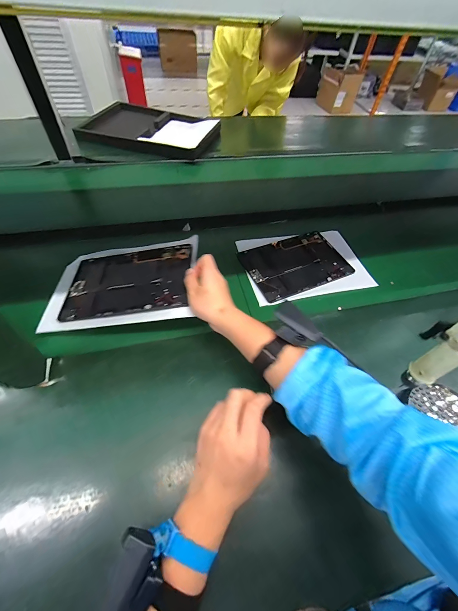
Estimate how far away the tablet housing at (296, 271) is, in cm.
64.3
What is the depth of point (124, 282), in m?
0.502
